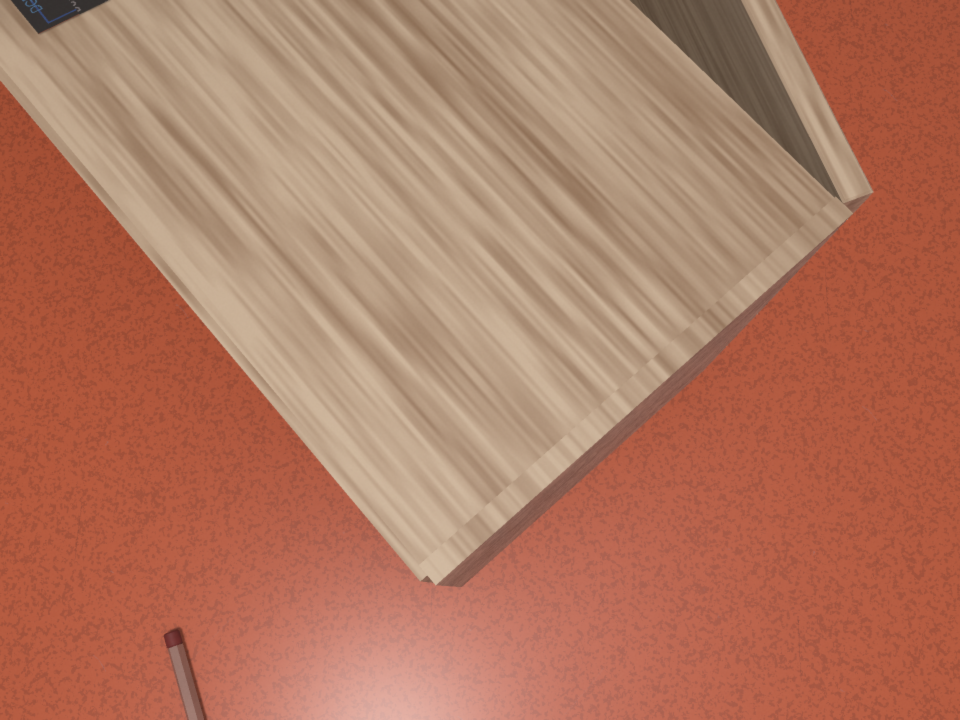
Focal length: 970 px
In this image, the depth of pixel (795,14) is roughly 74.9 centimeters.
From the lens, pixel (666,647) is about 64.3 centimeters away.
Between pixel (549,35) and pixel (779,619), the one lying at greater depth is pixel (779,619).
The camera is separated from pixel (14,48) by 42.2 centimeters.
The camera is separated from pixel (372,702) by 63.7 centimeters.
